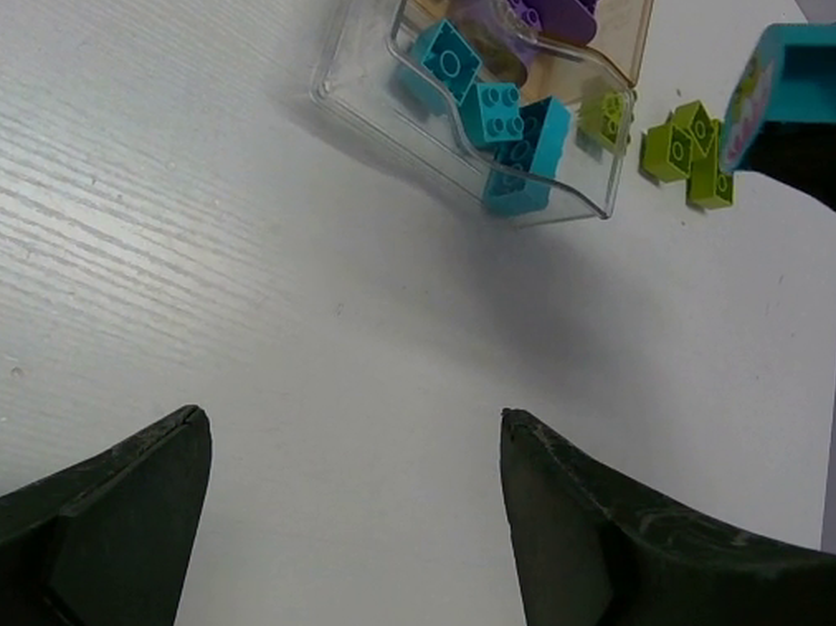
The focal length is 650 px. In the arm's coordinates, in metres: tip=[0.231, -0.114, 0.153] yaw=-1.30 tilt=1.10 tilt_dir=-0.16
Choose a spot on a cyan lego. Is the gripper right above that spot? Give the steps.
Cyan lego: pixel (489, 111)
Spot straight below the gripper: (139, 407)
Error right in the picture ≈ 0.174 m
Error up in the picture ≈ 0.159 m
Picture right, in the arm's axes = (cos(yaw), sin(yaw)) = (cos(-1.30), sin(-1.30)) = (0.267, -0.964)
Picture up, in the arm's axes = (-sin(yaw), cos(yaw)) = (0.964, 0.267)
Move = error right × picture right + error up × picture up = 0.174 × (0.267, -0.964) + 0.159 × (0.964, 0.267) = (0.200, -0.125) m
Goal = tip + move = (0.231, -0.114) + (0.200, -0.125) = (0.431, -0.239) m
Distance to move = √(0.200² + (-0.125)²) = 0.236 m
Lined up (within 0.02 m)? 0.236 ≥ 0.02, so no
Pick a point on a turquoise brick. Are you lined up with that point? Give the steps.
Turquoise brick: pixel (441, 50)
Spot straight below the gripper: (139, 407)
Error right in the picture ≈ 0.140 m
Error up in the picture ≈ 0.184 m
Picture right, in the arm's axes = (cos(yaw), sin(yaw)) = (cos(-1.30), sin(-1.30)) = (0.267, -0.964)
Picture up, in the arm's axes = (-sin(yaw), cos(yaw)) = (0.964, 0.267)
Move = error right × picture right + error up × picture up = 0.140 × (0.267, -0.964) + 0.184 × (0.964, 0.267) = (0.215, -0.086) m
Goal = tip + move = (0.231, -0.114) + (0.215, -0.086) = (0.446, -0.200) m
Distance to move = √(0.215² + (-0.086)²) = 0.232 m
Lined up (within 0.02 m)? 0.232 ≥ 0.02, so no
